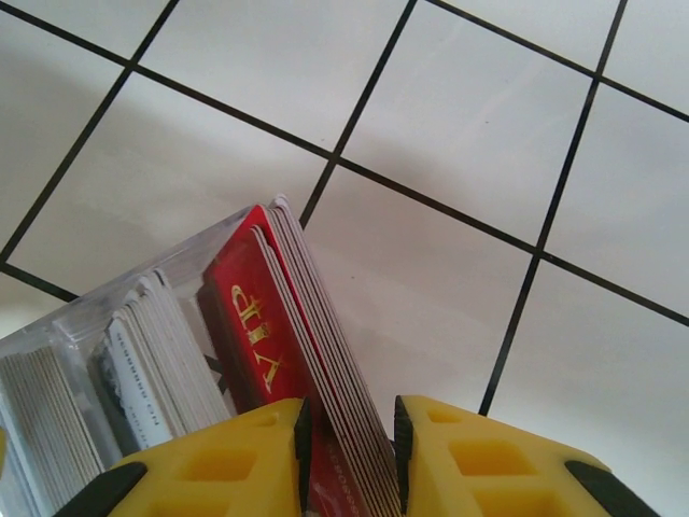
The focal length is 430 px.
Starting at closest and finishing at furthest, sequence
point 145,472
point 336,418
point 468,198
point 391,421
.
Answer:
point 145,472 → point 336,418 → point 391,421 → point 468,198

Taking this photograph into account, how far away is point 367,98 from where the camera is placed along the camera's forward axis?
195 mm

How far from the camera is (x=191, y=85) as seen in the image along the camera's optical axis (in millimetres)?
188

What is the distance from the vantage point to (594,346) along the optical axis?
182 mm

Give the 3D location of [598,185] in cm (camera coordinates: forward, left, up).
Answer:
(19.7, -11.9, 3.6)

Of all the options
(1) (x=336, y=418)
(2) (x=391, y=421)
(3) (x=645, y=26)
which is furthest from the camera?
(3) (x=645, y=26)

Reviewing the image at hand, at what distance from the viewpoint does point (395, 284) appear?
17.9 centimetres

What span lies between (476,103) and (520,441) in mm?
171

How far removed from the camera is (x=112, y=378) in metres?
0.10

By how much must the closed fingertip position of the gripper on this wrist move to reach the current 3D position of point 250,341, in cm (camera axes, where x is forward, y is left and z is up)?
(0.6, 2.4, 1.6)

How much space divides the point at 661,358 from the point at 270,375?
7.02 inches

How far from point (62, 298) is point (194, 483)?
140 millimetres

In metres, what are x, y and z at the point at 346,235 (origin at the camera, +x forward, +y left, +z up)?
(0.181, -0.001, 0.012)

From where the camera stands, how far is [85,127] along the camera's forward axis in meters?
0.18

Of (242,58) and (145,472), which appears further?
(242,58)

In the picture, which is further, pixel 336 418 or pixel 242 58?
pixel 242 58

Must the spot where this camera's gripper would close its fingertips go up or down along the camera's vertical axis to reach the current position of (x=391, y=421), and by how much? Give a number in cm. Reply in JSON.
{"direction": "down", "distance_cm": 2.8}

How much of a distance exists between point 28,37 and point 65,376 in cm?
16.2

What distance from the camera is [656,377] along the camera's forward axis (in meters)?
0.18

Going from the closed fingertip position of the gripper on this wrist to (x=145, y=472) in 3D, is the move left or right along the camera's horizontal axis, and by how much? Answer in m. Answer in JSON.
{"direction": "left", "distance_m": 0.031}

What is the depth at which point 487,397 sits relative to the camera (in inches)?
6.80

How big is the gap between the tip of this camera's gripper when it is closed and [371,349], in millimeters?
79

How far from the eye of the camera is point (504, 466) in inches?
2.75

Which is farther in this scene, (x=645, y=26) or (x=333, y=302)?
(x=645, y=26)

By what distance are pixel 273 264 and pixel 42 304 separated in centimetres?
12.4

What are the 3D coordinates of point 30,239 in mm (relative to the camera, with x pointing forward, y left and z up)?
(168, 125, 9)

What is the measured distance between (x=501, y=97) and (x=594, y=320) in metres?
0.11
